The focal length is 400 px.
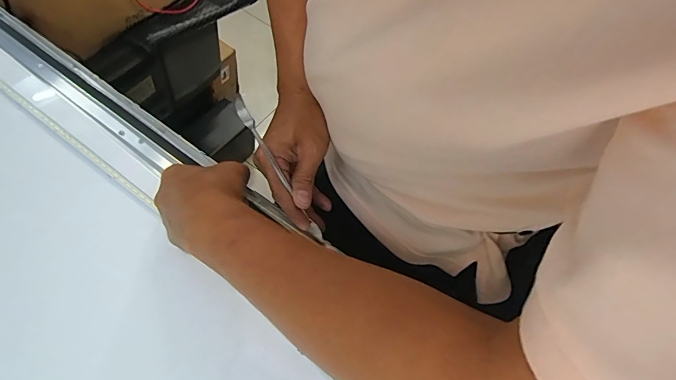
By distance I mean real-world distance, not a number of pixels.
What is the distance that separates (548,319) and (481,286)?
0.331m

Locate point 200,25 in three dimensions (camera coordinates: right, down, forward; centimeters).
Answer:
(-29.2, -34.7, 80.0)

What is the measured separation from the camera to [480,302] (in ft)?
1.538

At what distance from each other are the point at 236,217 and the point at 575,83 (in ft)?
0.686

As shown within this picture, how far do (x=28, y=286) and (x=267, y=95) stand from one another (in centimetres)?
114.6

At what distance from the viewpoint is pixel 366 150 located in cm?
32.0

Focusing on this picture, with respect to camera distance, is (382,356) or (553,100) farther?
(382,356)

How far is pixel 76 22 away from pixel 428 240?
2.239ft

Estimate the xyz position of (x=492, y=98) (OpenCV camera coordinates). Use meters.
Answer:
(0.061, -0.037, 0.167)

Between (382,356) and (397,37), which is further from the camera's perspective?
(397,37)

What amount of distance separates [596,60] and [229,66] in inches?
46.57

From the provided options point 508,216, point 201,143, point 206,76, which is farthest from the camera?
point 201,143

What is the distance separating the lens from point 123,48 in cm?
75.9

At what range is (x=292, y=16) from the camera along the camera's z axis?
0.375 metres

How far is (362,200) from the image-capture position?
1.538ft

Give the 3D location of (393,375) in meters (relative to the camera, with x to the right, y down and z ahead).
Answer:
(0.023, 0.079, 0.179)

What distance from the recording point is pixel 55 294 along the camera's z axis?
4.683 ft

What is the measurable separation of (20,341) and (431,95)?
1.801 metres

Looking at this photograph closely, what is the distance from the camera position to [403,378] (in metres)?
0.176

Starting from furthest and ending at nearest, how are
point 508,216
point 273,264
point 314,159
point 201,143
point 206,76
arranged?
1. point 201,143
2. point 206,76
3. point 314,159
4. point 508,216
5. point 273,264

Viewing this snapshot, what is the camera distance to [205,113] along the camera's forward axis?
3.980 ft

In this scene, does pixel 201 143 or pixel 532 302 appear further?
pixel 201 143

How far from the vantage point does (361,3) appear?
0.780ft
